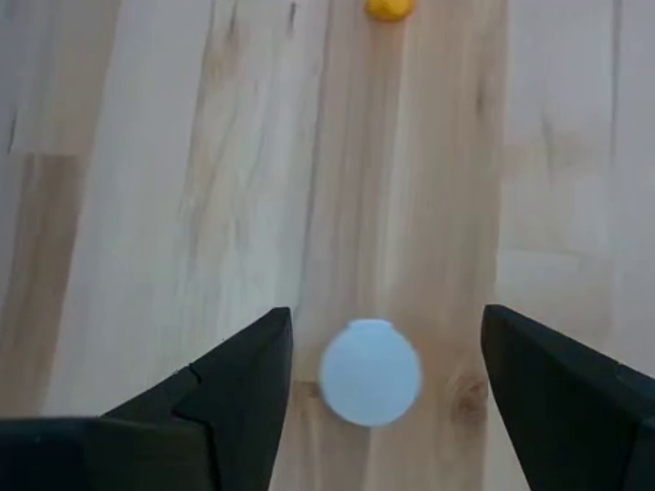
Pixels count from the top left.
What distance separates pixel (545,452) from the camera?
7.8 cm
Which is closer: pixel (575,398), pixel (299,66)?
Pixel (575,398)
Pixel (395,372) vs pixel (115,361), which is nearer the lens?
Pixel (395,372)
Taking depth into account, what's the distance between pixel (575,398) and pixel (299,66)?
17.6 cm
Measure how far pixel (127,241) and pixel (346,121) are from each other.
10.6 cm
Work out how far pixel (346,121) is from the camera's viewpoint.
19.8 cm
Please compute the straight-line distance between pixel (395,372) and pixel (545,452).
4.6 cm
